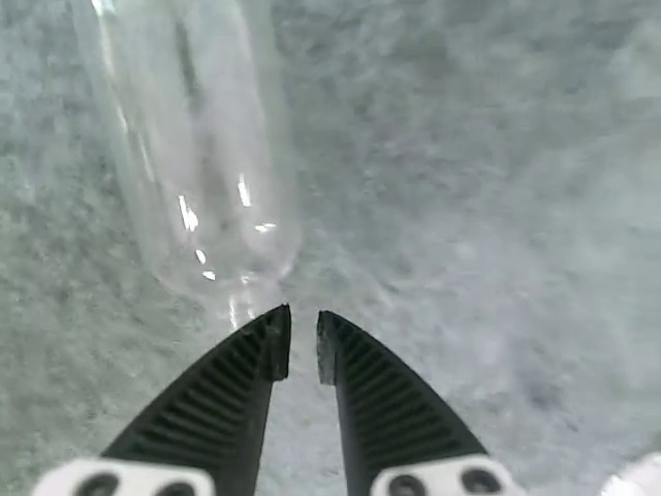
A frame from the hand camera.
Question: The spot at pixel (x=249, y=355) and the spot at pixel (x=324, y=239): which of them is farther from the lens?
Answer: The spot at pixel (x=324, y=239).

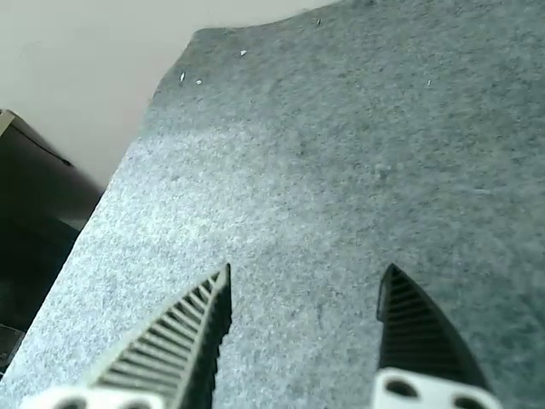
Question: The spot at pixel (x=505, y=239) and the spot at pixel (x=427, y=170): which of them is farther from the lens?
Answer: The spot at pixel (x=427, y=170).

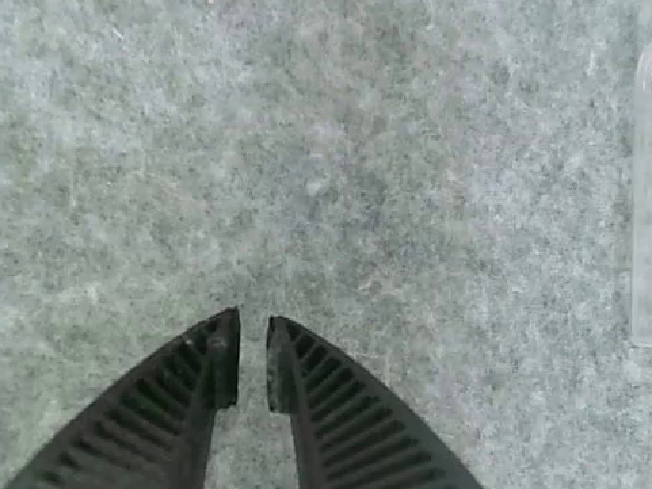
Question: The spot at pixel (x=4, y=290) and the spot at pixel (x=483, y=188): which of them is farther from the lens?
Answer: The spot at pixel (x=483, y=188).

